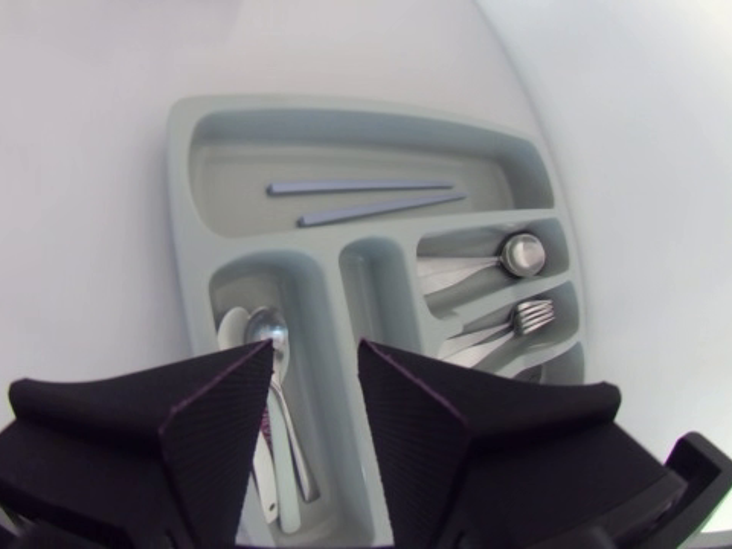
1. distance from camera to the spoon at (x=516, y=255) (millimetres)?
322 millimetres.
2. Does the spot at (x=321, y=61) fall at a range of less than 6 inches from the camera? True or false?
False.
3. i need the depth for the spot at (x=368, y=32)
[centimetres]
29 centimetres.
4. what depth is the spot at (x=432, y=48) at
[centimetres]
36 centimetres.
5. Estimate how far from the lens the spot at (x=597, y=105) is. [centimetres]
42 centimetres.
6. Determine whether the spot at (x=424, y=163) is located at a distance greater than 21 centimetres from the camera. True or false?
True.
